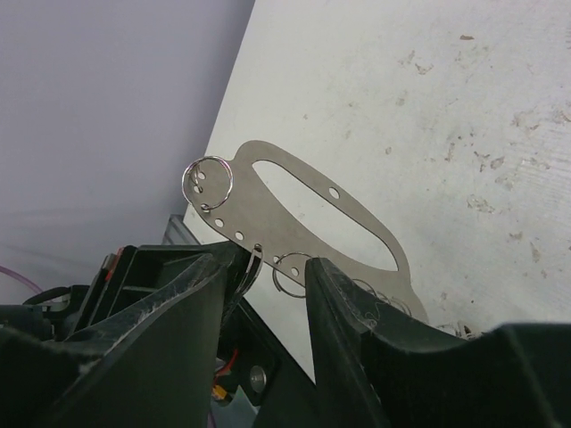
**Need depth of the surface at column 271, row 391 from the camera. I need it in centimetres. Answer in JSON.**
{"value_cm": 43.7}

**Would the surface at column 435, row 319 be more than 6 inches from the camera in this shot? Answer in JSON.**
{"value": true}

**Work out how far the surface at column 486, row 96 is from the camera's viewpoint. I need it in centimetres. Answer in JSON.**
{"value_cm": 30.1}

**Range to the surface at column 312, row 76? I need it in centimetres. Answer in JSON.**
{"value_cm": 46.7}

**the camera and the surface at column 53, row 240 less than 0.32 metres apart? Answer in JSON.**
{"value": false}

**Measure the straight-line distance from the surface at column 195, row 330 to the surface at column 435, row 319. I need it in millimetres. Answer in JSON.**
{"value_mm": 257}

